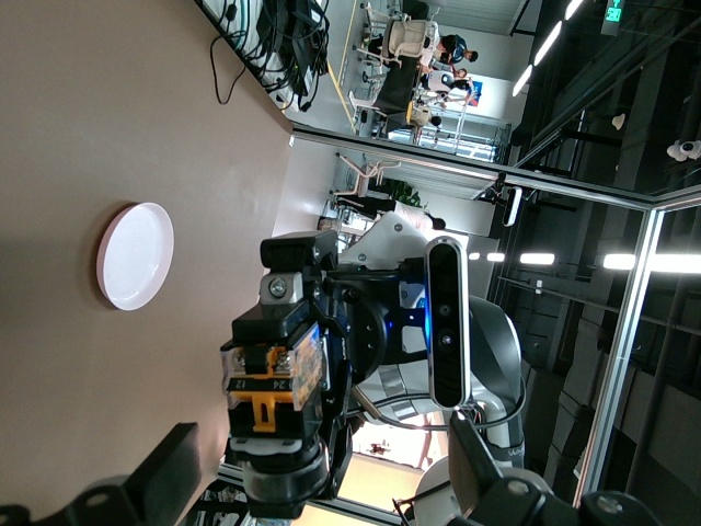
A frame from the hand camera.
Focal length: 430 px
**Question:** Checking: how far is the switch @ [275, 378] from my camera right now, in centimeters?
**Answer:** 21.1

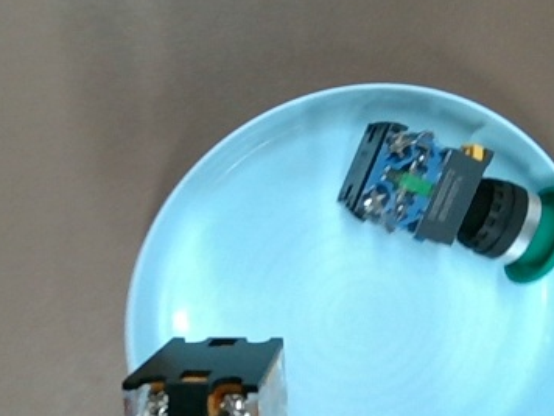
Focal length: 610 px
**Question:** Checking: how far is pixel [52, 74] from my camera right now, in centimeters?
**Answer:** 22.0

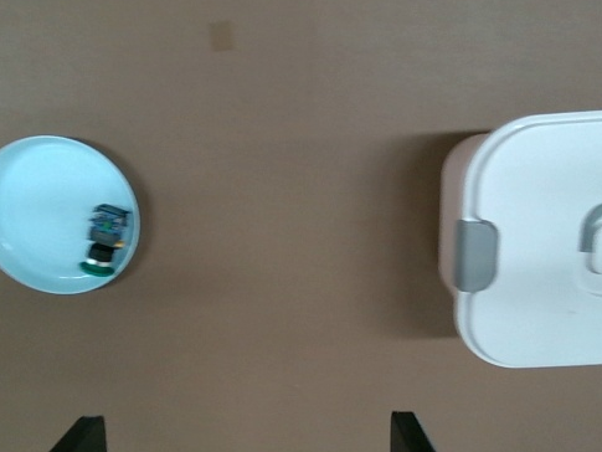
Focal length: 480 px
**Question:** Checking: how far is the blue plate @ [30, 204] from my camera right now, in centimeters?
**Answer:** 55.0

